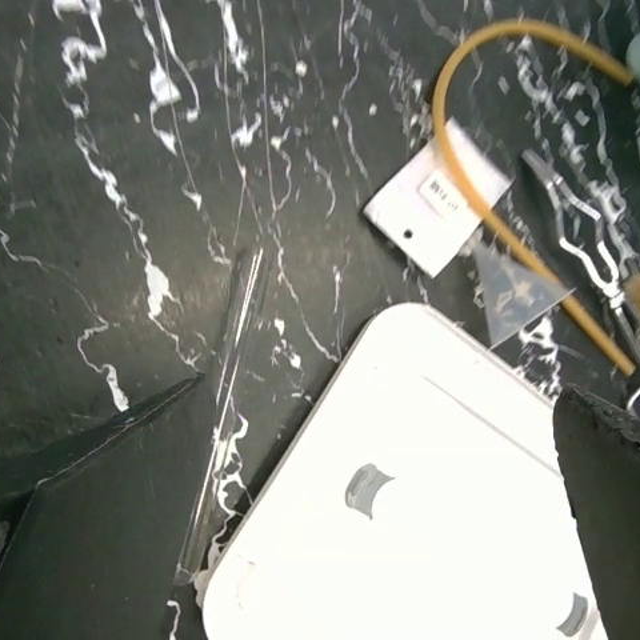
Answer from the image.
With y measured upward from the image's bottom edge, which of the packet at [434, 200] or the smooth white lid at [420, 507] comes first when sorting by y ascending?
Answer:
the smooth white lid
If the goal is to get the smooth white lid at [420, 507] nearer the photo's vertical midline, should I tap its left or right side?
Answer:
right
